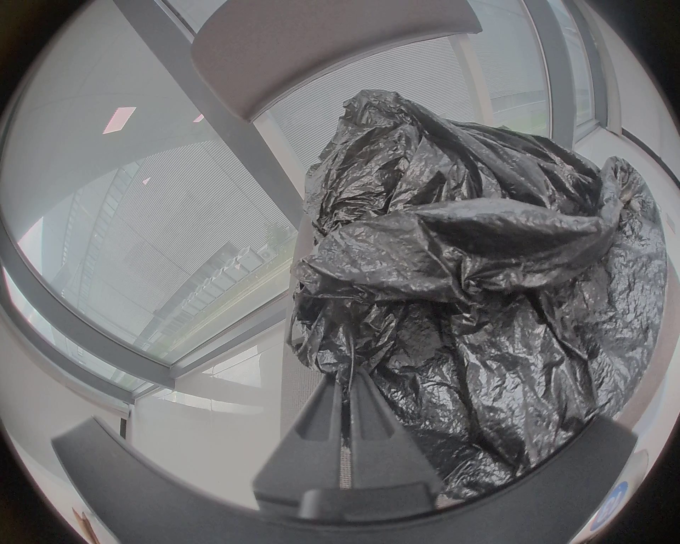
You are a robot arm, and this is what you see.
1. Pixel (261, 377) — depth?
0.634 meters
2. How far is pixel (202, 393) from me, looking through this camera?
0.698 meters
3. Identify whichever of pixel (235, 129) and pixel (216, 315) lies farther from the camera.
pixel (216, 315)
4. How far apart are pixel (275, 396) and pixel (266, 338) in real space, point to point?
0.260 meters
5. Let me know the depth of pixel (275, 396).
0.561 meters
6. What's the range from the camera to pixel (266, 338)?
0.745 meters
